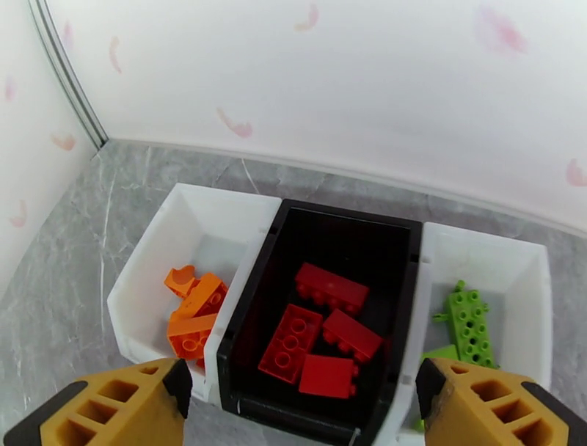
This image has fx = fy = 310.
Give me the fingertip distance to the red studded plastic brick at pixel (296,333). Answer in centimeters. Format: JSON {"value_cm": 16.1}
